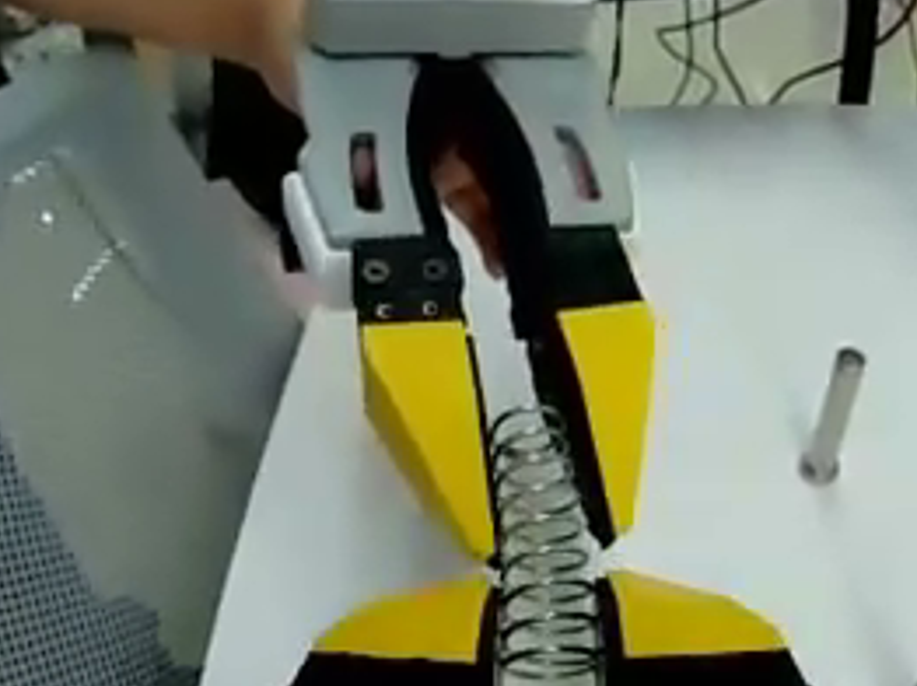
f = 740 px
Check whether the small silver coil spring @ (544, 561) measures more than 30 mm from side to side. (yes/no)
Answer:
no
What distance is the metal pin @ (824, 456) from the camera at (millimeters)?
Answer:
about 263 mm
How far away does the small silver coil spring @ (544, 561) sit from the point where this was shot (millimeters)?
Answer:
about 126 mm
